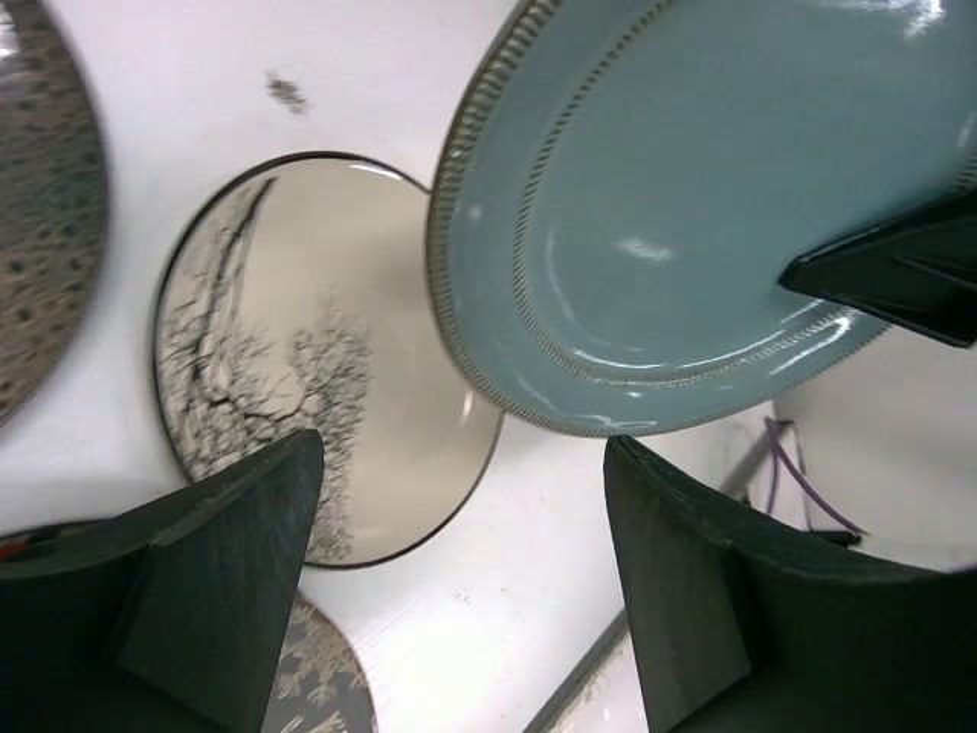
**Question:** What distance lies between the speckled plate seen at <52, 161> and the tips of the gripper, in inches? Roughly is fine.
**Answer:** Approximately 8 in.

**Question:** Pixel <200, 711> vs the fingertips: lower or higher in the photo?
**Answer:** Lower.

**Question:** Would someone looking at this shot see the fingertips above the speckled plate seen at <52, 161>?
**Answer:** No.

